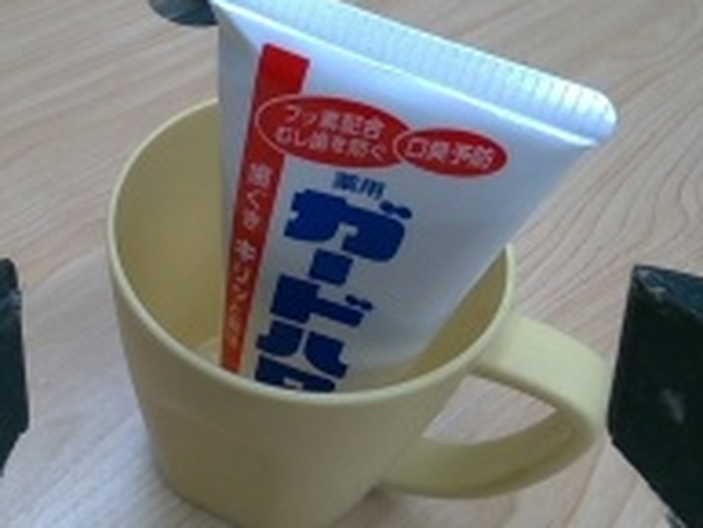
> hey which is further back, the white toothpaste tube @ (380, 216) or the spot at (238, 329)
The spot at (238, 329).
> Can you tell how far the spot at (238, 460) is from the camera?
174 mm.
> Please compute the straight-line distance between the white toothpaste tube @ (380, 216) and the spot at (238, 329).
49 mm.
> How far does the spot at (420, 489) lie from the point of view of this shot?
221 mm.
> How far into the scene is the spot at (56, 125), counting from the camera?
306 mm.
> What's the distance from my viewpoint to the spot at (497, 180)?
120 mm.
> Work out how far the spot at (326, 213) is from the camera's viewpoint.
134 mm.
